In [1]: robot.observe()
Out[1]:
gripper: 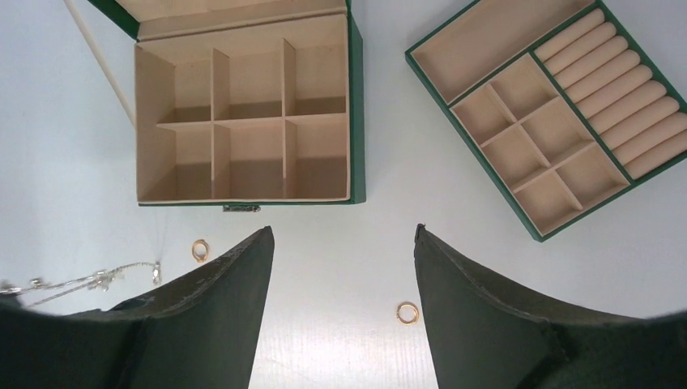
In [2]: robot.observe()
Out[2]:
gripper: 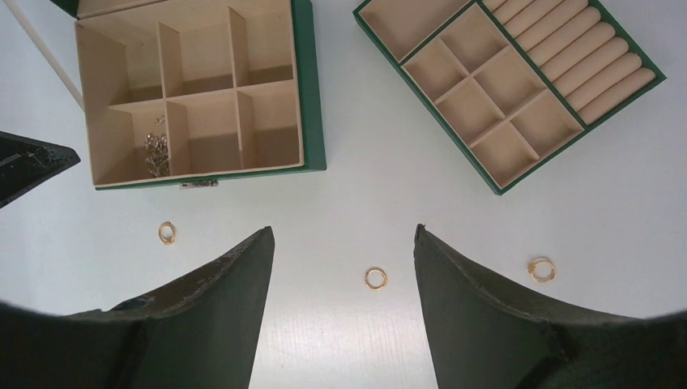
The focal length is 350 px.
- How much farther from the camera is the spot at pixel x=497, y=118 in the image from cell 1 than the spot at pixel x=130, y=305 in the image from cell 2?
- 10.0 inches.
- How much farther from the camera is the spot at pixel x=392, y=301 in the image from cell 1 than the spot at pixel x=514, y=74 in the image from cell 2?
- 2.1 inches.
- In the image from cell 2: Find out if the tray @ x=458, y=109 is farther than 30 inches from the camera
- No.
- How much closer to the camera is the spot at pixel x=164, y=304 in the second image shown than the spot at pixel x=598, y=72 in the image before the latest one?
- 8.9 inches.
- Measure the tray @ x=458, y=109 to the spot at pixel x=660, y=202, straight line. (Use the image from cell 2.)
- ~7.5 inches.
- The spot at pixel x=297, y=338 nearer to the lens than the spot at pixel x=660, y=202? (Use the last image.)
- No.
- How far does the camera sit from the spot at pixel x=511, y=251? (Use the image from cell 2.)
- ~12.9 inches.
